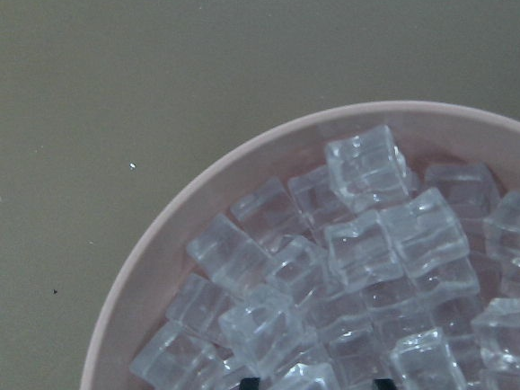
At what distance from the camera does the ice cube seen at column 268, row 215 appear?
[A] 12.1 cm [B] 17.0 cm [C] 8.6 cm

[B]

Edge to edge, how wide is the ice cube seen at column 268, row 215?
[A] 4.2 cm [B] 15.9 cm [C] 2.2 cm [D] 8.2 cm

[C]

